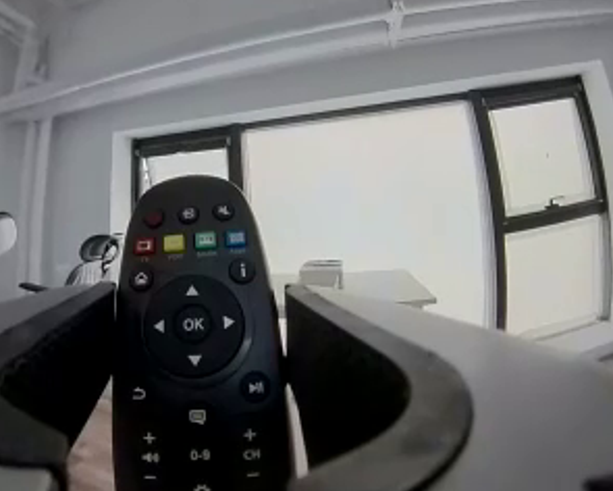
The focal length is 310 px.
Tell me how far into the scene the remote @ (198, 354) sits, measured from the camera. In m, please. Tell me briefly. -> Measured from the camera, the remote @ (198, 354) is 0.11m away.
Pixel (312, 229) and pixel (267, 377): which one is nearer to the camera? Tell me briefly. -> Of pixel (312, 229) and pixel (267, 377), the shallower in depth is pixel (267, 377).
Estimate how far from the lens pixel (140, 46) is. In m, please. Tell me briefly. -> From the lens, pixel (140, 46) is about 1.72m away.
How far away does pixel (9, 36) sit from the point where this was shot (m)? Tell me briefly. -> The z-distance from the camera to pixel (9, 36) is 1.36m.
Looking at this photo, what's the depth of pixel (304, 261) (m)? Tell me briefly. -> Seen from the camera, pixel (304, 261) lies at a depth of 2.27m.
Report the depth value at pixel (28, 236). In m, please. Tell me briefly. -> Pixel (28, 236) is at a depth of 1.88m.
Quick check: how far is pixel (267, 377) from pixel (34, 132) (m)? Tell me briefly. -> Taking depth into account, pixel (267, 377) and pixel (34, 132) are 2.85m apart.
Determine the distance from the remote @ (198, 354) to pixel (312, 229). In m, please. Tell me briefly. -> The vector from the remote @ (198, 354) to pixel (312, 229) has a length of 2.14m.
